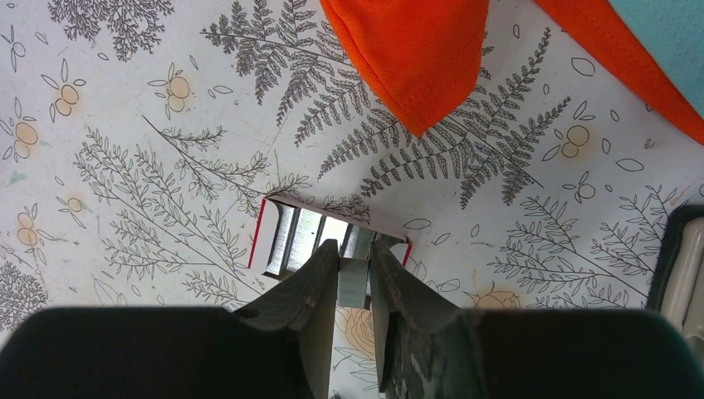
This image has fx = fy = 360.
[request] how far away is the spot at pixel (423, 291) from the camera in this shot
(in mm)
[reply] 90
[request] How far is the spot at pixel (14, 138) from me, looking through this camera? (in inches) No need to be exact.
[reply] 7
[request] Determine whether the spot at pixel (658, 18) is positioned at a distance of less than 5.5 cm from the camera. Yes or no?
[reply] no
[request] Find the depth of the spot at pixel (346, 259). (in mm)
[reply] 146
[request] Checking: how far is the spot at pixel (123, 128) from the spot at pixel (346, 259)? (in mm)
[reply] 132
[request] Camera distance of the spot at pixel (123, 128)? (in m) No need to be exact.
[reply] 0.18
